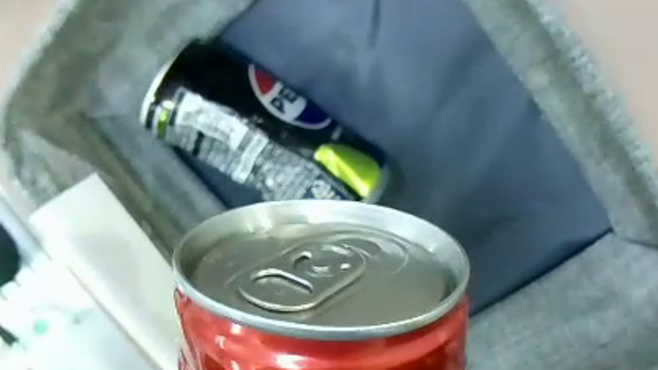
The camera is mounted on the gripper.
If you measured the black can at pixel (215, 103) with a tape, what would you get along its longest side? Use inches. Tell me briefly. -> The physical length of the black can at pixel (215, 103) comes to roughly 4.4 in.
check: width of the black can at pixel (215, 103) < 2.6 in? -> Yep
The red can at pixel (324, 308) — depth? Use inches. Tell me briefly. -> The red can at pixel (324, 308) has a depth from the camera of 4.4 in.
